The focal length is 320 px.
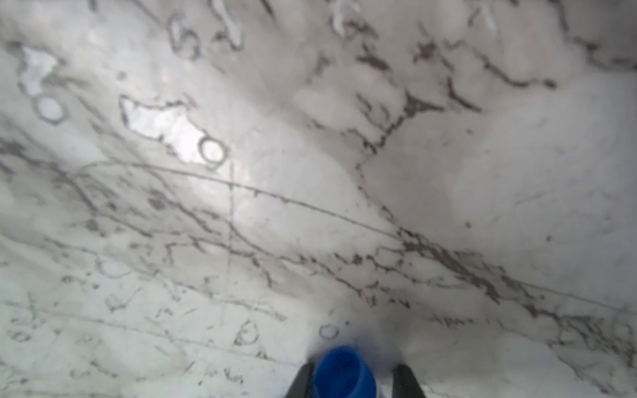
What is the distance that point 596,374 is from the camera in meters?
0.088

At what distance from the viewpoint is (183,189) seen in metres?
0.071

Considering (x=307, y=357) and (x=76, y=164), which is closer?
(x=76, y=164)

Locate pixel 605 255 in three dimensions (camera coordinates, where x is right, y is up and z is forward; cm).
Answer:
(6.8, -1.3, 6.8)

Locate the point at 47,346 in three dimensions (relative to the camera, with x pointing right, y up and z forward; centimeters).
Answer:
(-7.4, -3.9, 10.0)

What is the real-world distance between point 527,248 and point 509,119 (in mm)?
31

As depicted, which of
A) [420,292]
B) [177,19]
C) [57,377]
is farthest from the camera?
[57,377]

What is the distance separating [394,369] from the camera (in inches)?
3.46

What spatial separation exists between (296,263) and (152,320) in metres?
0.044

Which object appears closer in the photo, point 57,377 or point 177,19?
point 177,19

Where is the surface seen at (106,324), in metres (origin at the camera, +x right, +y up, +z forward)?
(-0.056, -0.031, 0.093)

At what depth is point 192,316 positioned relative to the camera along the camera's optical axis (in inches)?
3.51

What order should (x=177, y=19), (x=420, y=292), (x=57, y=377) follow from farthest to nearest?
(x=57, y=377), (x=420, y=292), (x=177, y=19)

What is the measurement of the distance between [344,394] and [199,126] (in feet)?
0.229

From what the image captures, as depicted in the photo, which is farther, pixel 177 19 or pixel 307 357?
pixel 307 357

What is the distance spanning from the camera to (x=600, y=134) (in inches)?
2.18

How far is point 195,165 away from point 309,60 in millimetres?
30

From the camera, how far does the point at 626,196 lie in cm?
6.1

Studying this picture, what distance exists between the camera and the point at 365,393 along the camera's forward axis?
3.22 inches

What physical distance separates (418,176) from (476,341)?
0.053 meters

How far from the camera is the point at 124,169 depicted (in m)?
0.070

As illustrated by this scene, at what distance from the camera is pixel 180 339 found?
94 millimetres

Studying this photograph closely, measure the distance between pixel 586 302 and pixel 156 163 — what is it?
106 millimetres
